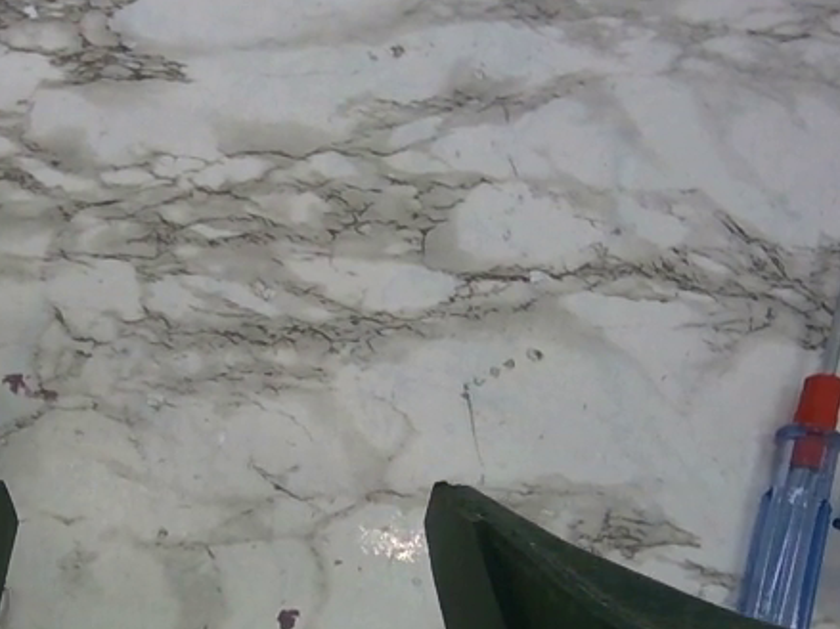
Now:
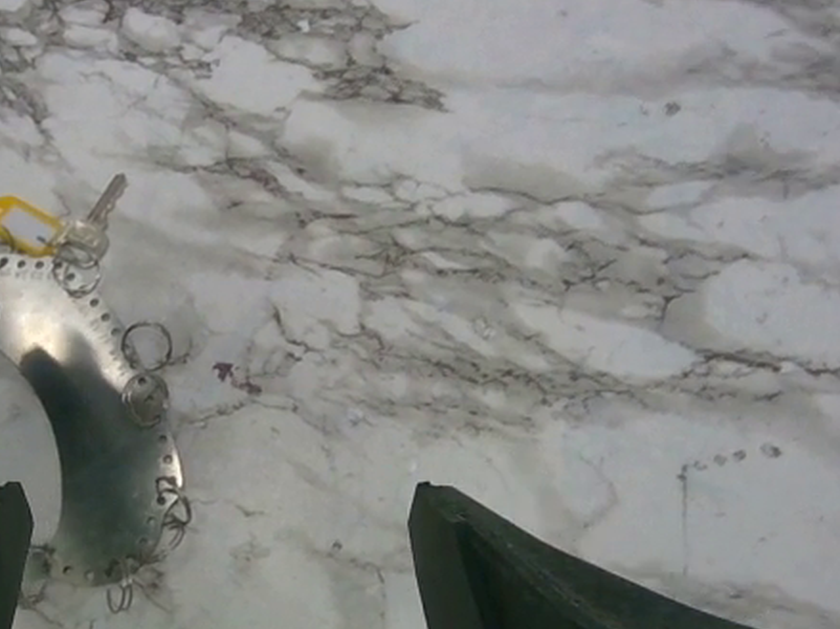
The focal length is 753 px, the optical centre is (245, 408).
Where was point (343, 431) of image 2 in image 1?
[147, 418]
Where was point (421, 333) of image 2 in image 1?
[205, 306]
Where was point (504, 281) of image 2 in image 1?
[274, 241]
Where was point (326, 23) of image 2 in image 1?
[53, 7]
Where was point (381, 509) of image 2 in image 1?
[199, 486]
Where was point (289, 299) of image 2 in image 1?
[68, 296]
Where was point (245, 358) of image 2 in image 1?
[35, 365]
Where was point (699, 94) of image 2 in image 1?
[418, 34]
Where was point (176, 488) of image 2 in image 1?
out of view
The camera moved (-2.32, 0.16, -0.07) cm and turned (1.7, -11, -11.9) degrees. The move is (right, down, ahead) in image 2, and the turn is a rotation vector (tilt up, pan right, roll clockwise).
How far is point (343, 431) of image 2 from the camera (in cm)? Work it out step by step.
Same point in image 1: (147, 418)
Lens distortion: small
Corrected for the turn = (147, 418) rotated by (-1.7, 11, 11.9) degrees = (289, 435)
Parallax in x = 289 - 343 = -54 px
Pixels from centre = 289 - 245 = 44 px
Depth = (focal length × move right - pixels from centre × move ahead) / parallax = (753 × (-2.32) - 44 × (-0.07)) / (-54) = (-1746.96 - (-3.08)) / (-54) = -1743.88 / (-54) = 32.3 cm
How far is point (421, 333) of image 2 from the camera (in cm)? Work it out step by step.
Same point in image 1: (205, 306)
Lens distortion: small
Corrected for the turn = (205, 306) rotated by (-1.7, 11, 11.9) degrees = (369, 337)
Parallax in x = 369 - 421 = -52 px
Pixels from centre = 369 - 245 = 124 px
Depth = (focal length × move right - pixels from centre × move ahead) / parallax = (753 × (-2.32) - 124 × (-0.07)) / (-52) = (-1746.96 - (-8.68)) / (-52) = -1738.28 / (-52) = 33.4 cm
